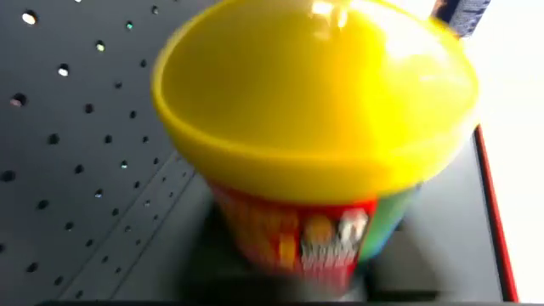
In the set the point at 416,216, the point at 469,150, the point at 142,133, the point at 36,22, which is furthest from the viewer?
the point at 469,150

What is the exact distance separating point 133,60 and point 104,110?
41 millimetres

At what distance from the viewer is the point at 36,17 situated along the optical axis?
0.429ft

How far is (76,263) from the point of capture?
18.6 cm

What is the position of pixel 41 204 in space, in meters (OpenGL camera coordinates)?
(-0.127, -0.026, -0.154)

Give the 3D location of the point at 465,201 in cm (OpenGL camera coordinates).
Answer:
(19.1, -4.2, -27.1)

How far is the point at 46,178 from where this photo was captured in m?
0.154

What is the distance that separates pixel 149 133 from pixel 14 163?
96 millimetres

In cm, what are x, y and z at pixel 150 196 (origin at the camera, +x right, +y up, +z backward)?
(-10.4, -3.4, -24.2)

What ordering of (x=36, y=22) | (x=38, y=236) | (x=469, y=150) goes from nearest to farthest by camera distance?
(x=36, y=22)
(x=38, y=236)
(x=469, y=150)

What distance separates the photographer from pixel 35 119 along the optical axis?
0.141m

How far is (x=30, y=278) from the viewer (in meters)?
0.159

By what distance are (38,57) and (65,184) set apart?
0.237ft

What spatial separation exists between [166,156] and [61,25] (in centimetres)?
13.0

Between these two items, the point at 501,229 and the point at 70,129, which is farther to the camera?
the point at 501,229

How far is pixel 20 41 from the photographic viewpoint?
127 mm

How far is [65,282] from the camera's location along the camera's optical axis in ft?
0.595

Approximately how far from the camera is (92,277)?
0.658 ft

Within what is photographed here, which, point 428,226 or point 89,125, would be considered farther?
point 428,226

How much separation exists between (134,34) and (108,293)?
0.196 metres

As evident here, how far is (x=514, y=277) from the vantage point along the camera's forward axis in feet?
0.740

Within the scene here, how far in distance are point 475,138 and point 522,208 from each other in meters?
0.092

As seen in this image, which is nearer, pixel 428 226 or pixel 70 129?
pixel 70 129
